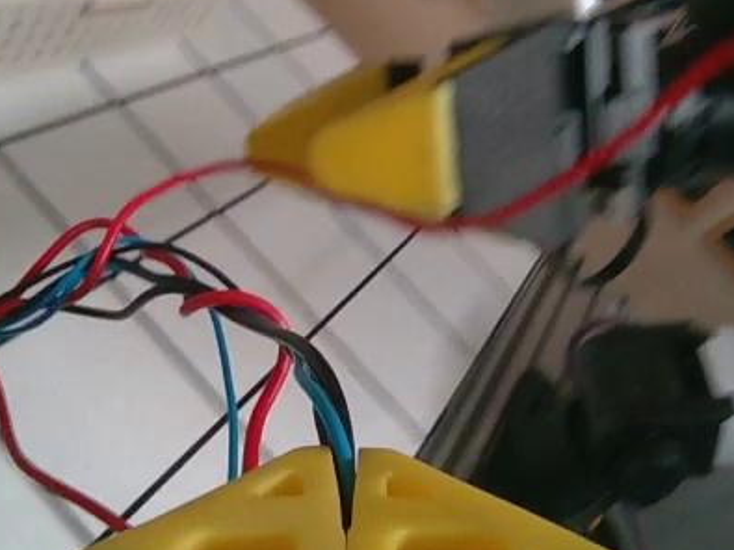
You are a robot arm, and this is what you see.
Operator: i need the depth for the spot at (x=575, y=339)
Report lengths in centimetres. Just the number.
Robot: 66.1
Operator: whether the spot at (x=229, y=339) is farther from the viewer than the spot at (x=448, y=279)
Robot: no
Operator: What depth would a depth sensor at the camera report for the spot at (x=164, y=322) in centimetres? Just the number.
Robot: 40.5
Operator: Taking the spot at (x=446, y=82) as the reference, how far behind it is the spot at (x=707, y=305) in depth in centimetres? Just the number.
Robot: 55.6
